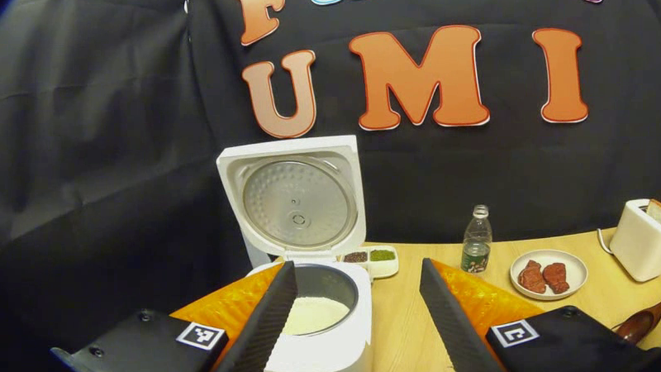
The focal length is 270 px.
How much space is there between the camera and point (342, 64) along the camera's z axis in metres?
0.680

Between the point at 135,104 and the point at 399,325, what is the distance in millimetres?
1032

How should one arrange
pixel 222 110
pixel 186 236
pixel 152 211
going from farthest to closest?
pixel 222 110 > pixel 186 236 > pixel 152 211

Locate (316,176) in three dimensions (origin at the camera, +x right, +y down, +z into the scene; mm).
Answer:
(-23, -17, 411)

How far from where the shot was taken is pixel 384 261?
672 millimetres

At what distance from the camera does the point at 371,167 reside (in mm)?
760

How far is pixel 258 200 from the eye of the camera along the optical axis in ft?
1.498

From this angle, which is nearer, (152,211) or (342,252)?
(342,252)

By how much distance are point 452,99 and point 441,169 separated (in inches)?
8.44

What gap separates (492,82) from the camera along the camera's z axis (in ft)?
1.680

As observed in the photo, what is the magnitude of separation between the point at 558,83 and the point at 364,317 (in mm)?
701

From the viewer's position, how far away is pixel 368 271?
64.4 centimetres

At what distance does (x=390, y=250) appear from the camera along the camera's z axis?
2.396ft

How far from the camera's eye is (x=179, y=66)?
850 millimetres

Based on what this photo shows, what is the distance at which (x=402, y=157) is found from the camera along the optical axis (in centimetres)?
70.4

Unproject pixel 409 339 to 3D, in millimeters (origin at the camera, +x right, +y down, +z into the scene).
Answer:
(138, 335, 406)

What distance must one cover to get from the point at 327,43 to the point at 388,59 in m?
0.203

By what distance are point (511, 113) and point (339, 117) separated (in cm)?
48.2

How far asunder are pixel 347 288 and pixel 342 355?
0.629ft

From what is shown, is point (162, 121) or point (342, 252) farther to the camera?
point (162, 121)

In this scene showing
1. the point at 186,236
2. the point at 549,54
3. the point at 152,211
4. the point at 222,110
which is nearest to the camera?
the point at 549,54

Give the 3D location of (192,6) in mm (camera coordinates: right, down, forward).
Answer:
(-690, -924, 837)

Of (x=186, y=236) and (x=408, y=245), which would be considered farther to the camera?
(x=186, y=236)
